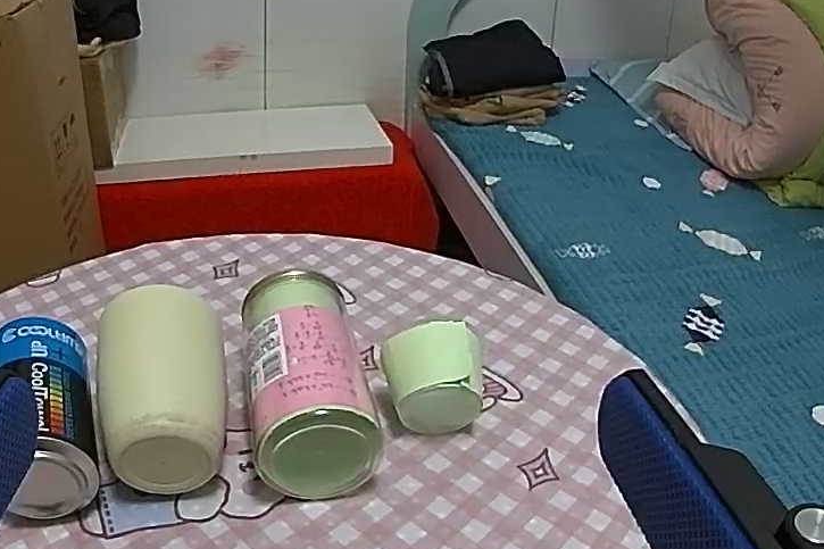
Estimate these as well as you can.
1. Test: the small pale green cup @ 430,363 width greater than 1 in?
yes
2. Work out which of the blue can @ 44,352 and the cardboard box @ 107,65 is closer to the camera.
the blue can
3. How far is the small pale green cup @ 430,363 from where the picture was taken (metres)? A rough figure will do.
0.38 m
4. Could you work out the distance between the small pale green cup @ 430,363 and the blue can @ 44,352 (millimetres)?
219 mm
